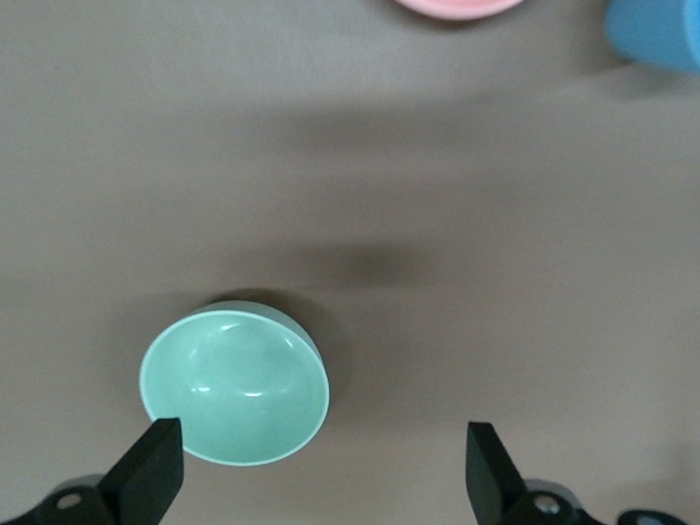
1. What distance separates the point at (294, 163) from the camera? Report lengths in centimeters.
34 centimeters
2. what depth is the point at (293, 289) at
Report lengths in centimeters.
38 centimeters
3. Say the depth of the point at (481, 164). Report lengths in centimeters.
34 centimeters
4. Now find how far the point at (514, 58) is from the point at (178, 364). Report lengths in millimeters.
330 millimeters
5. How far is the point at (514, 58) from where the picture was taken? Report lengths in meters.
0.31 meters
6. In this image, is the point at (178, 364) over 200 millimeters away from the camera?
yes
